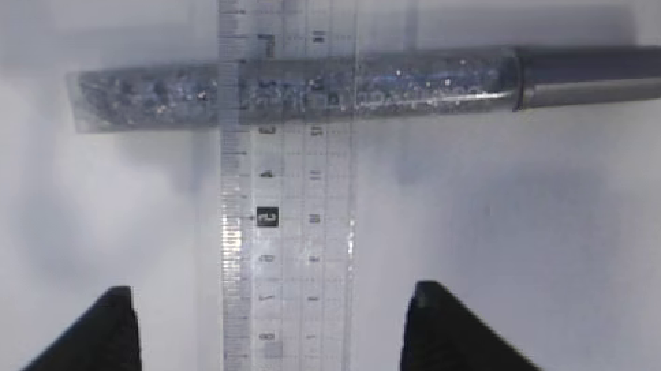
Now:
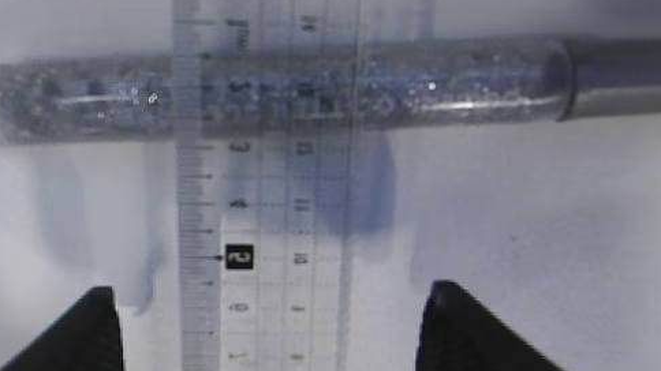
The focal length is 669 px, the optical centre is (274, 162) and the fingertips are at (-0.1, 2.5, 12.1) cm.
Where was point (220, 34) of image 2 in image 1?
[253, 46]
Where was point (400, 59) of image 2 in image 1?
[389, 63]
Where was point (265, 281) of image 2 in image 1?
[287, 236]
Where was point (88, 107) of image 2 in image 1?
[154, 101]
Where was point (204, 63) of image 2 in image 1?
[241, 67]
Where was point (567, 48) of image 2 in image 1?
[518, 54]
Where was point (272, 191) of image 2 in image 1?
[292, 164]
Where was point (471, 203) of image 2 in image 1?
[450, 176]
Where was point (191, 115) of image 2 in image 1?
[231, 106]
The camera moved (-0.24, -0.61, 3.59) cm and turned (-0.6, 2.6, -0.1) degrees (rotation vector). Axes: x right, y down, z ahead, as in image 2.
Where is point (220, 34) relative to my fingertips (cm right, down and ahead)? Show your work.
In image 1: (253, 46)
Lens distortion: small
Corrected for the turn = (253, 46) rotated by (0.6, -2.6, 0.1) degrees = (223, 38)
Parallax in y = 38 - 34 = 4 px, too small to triangulate
Estimated depth ≈ 10.6 cm
Right of the camera = (x - centre x) · depth / focal length = (220 - 274) · 10.6 / 669 = -0.9 cm
Down from the camera = (y - centre y) · depth / focal length = (34 - 162) · 10.6 / 669 = -2.0 cm
From the fingertips = (right, down, depth) - fingertips = (-0.9, -2.0, 10.6) - (-0.1, 2.5, 12.1) = (-0.8, -4.5, -1.5) cm
If I closed now, would that point be between the fingertips? no
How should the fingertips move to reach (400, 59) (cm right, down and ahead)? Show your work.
In image 1: (389, 63)
Lens distortion: small
Corrected for the turn = (389, 63) rotated by (0.6, -2.6, 0.1) degrees = (358, 57)
Parallax in x = 358 - 400 = -42 px
Pixels from centre = 358 - 274 = 84 px
Depth = (focal length · move right - pixels from centre · move ahead) / parallax = (669 · (-0.24) - 84 · 3.59) / (-42) = (-160.56 - 301.56) / (-42) = -462.12 / (-42) = 11.0 cm
Right of the camera = (x - centre x) · depth / focal length = (400 - 274) · 11.0 / 669 = 2.1 cm
Down from the camera = (y - centre y) · depth / focal length = (59 - 162) · 11.0 / 669 = -1.7 cm
From the fingertips = (right, down, depth) - fingertips = (2.1, -1.7, 11.0) - (-0.1, 2.5, 12.1) = (2.2, -4.2, -1.1) cm
If I closed now, would that point be between the fingertips? no
